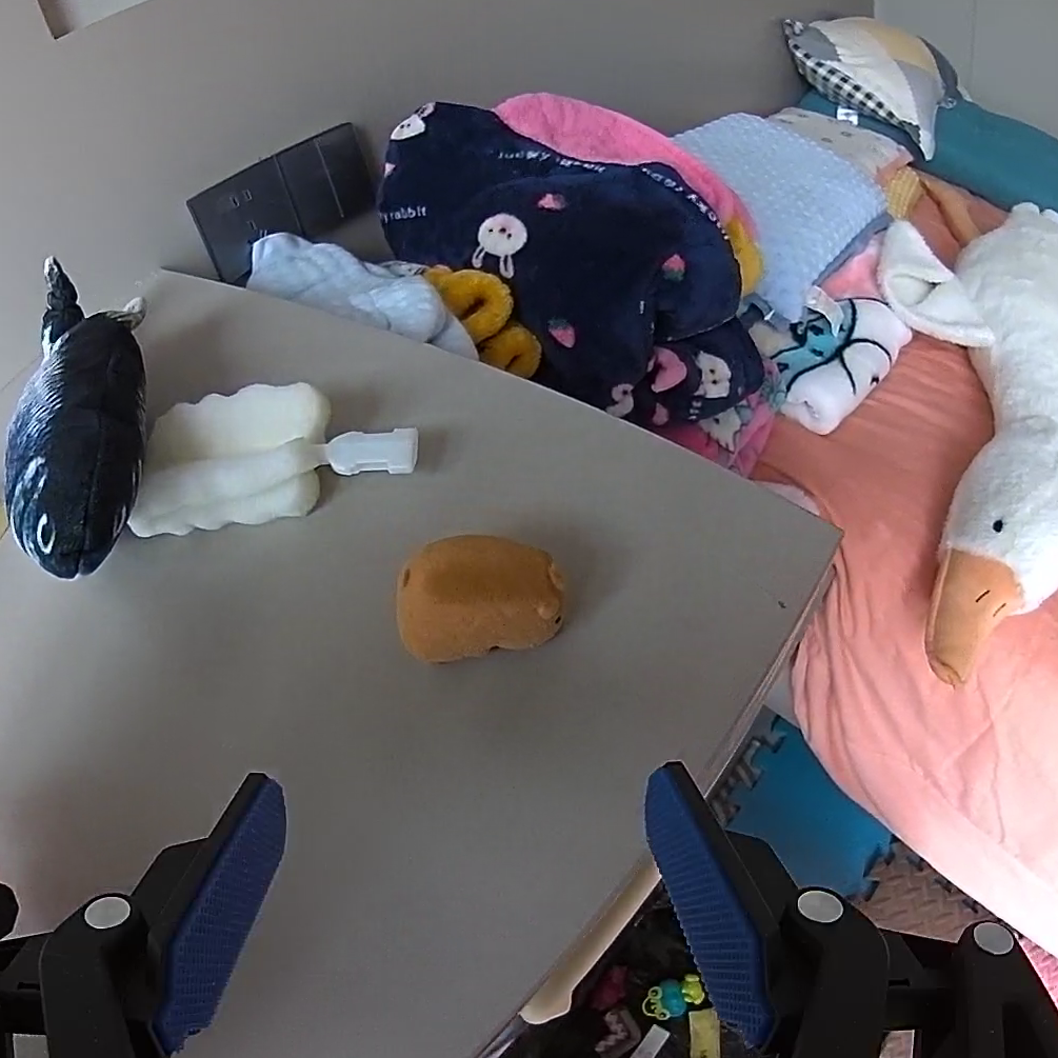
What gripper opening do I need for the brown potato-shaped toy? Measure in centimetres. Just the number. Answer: 3.0
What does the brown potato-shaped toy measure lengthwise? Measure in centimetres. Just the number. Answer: 4.4
